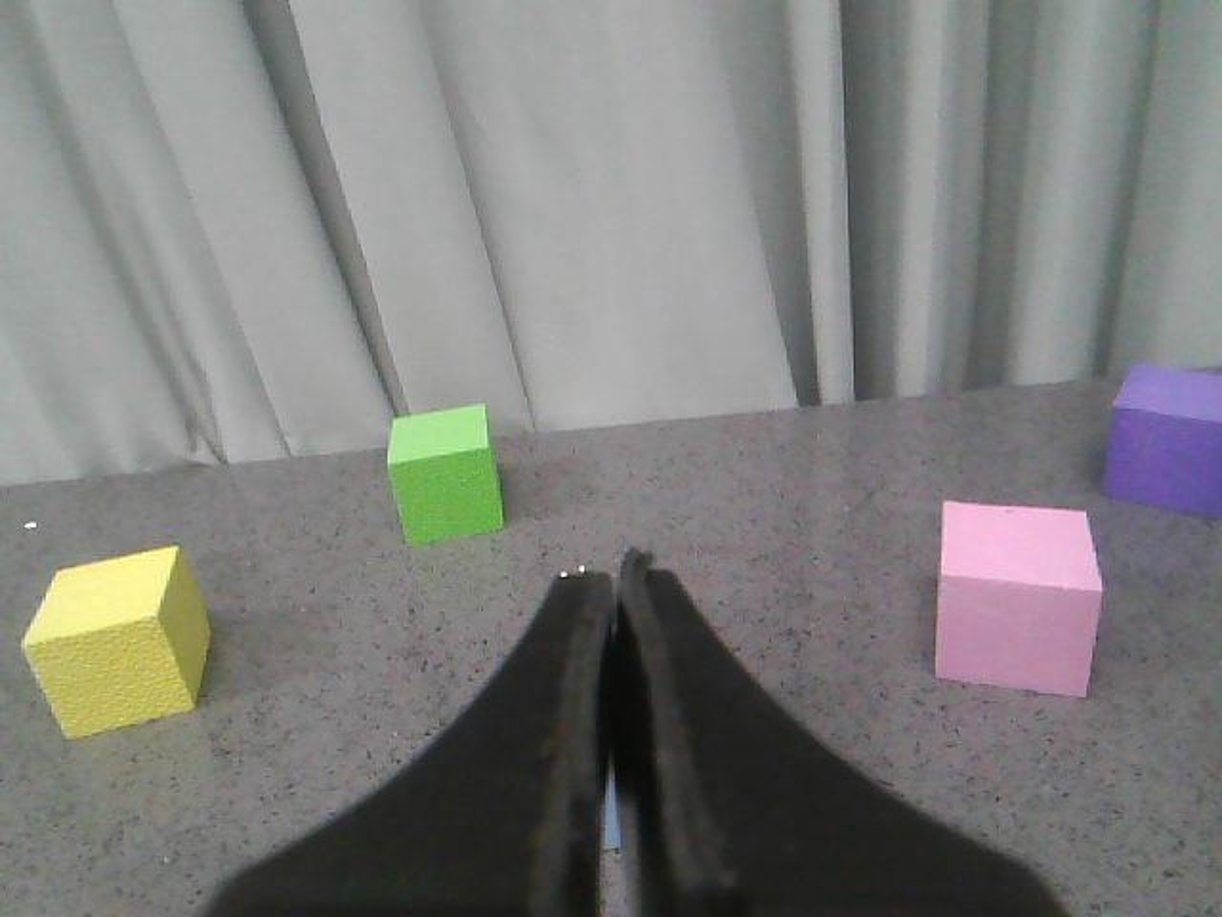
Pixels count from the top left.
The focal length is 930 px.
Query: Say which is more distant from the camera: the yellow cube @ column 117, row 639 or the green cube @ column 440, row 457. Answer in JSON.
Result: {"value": "green cube"}
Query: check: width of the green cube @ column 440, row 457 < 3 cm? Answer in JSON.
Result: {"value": false}
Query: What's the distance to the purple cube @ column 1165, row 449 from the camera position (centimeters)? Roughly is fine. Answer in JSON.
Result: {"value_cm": 51}
